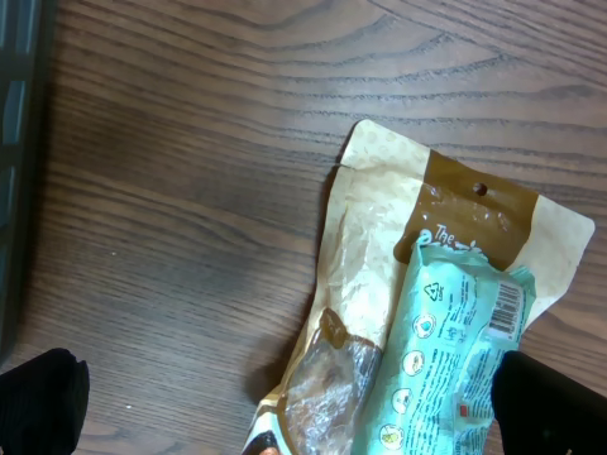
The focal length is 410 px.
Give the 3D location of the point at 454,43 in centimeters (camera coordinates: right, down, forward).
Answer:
(7.7, -9.4, 21.5)

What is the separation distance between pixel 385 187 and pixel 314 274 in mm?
66

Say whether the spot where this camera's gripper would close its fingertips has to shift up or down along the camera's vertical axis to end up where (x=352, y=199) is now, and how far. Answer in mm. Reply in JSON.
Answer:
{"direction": "up", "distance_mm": 49}

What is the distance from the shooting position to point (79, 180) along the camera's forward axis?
0.216m

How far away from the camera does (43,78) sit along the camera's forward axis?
0.196 m

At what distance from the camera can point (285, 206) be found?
0.756 ft

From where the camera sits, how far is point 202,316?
0.244 meters

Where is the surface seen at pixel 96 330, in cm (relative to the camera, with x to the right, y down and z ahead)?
(-12.6, 6.3, 24.1)

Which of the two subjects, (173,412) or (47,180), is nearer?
(47,180)

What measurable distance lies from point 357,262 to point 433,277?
0.037 metres

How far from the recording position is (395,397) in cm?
20.3

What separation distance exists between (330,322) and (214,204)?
9.1cm

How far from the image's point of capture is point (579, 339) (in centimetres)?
27.0

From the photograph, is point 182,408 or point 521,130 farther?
point 182,408

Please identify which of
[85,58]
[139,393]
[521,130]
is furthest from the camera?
[139,393]

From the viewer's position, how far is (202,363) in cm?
25.3

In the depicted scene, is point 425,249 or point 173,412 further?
point 173,412

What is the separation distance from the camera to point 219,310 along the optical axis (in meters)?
0.244

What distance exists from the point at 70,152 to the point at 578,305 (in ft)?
1.023

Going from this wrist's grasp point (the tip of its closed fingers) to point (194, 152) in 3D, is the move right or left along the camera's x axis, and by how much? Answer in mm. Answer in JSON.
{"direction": "left", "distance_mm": 52}

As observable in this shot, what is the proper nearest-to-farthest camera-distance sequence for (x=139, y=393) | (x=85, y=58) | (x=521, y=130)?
(x=85, y=58), (x=521, y=130), (x=139, y=393)

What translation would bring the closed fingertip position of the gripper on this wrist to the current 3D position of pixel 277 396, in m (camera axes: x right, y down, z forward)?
(-0.008, 0.062, 0.137)

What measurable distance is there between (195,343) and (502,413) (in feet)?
0.634

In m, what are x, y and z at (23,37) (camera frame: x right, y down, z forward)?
(-0.108, -0.074, 0.151)

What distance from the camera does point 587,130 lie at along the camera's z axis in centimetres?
23.3

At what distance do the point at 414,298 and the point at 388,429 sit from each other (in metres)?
0.065

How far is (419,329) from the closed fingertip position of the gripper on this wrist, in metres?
0.127
